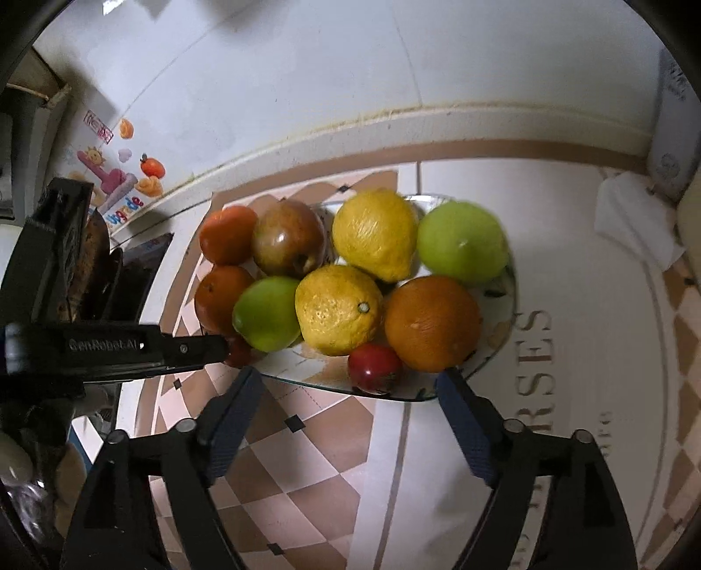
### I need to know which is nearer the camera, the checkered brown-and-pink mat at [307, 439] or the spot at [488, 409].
The spot at [488, 409]

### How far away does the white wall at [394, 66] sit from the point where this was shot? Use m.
0.201 m

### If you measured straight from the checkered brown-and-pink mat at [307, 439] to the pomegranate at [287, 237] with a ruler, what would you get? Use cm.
15.4 cm

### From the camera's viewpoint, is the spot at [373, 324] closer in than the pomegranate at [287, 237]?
Yes

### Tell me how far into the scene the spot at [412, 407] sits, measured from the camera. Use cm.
17.0 cm

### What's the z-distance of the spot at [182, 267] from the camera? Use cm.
35.0 cm

